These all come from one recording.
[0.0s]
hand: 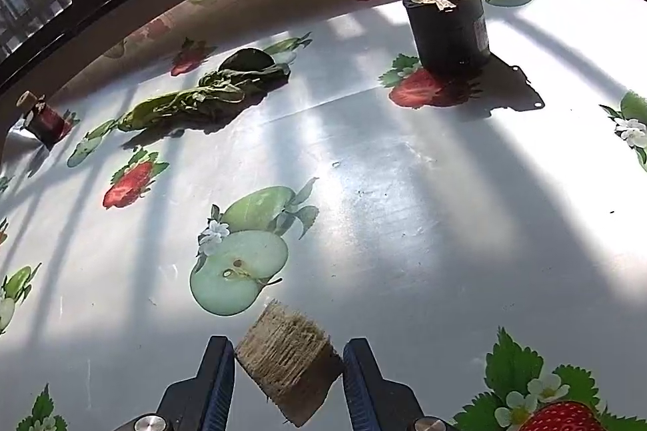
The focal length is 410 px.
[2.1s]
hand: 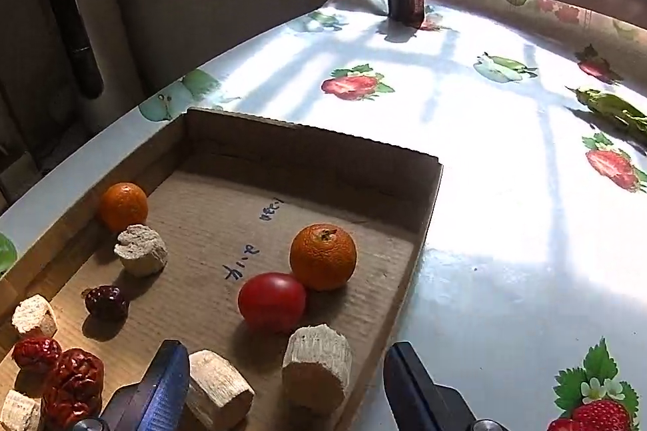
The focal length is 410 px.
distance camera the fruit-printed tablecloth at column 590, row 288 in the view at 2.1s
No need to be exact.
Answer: The range from the camera to the fruit-printed tablecloth at column 590, row 288 in the view at 2.1s is 194mm.
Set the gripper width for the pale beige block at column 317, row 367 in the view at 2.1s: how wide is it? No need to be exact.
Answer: To grasp the pale beige block at column 317, row 367 in the view at 2.1s, the gripper must open about 29mm.
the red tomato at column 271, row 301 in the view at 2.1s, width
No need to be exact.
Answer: The real-world width of the red tomato at column 271, row 301 in the view at 2.1s is close to 33mm.
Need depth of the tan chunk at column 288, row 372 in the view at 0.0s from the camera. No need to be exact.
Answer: The scene depth at the tan chunk at column 288, row 372 in the view at 0.0s is 109mm.
